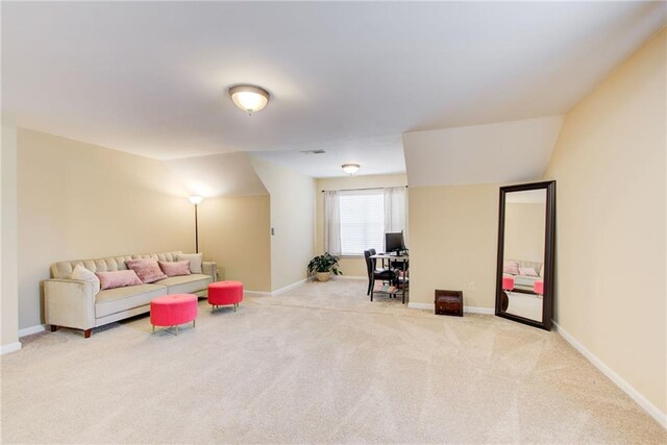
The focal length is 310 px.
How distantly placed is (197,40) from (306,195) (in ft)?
17.5

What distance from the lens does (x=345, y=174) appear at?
23.8ft

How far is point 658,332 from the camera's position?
2.04 meters

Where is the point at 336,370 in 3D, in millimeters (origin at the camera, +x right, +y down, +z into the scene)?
(23, 1315, 2762)

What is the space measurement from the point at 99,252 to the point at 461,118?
17.4ft

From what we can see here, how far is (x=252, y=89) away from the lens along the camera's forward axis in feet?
8.89

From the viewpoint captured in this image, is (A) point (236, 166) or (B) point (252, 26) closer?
(B) point (252, 26)

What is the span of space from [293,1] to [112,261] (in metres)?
4.58

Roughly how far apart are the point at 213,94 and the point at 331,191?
492 cm

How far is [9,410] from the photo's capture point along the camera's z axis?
2.19m

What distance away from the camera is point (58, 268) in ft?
13.1

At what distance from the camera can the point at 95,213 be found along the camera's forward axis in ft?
15.0

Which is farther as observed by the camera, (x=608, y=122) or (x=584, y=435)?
(x=608, y=122)

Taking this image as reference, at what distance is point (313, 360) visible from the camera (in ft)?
9.79

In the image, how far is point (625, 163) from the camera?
2.40 meters

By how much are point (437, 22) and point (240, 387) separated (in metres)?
2.94

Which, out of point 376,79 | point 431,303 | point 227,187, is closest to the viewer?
point 376,79

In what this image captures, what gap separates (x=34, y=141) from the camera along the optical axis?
12.6ft

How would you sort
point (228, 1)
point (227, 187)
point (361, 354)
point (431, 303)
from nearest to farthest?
1. point (228, 1)
2. point (361, 354)
3. point (431, 303)
4. point (227, 187)

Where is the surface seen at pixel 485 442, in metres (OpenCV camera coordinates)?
(0.90, 1.30, 1.84)

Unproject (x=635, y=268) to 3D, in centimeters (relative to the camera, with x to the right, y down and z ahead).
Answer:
(221, 34, 227)

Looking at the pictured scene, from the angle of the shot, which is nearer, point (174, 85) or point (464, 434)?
point (464, 434)

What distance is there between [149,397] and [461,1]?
333cm
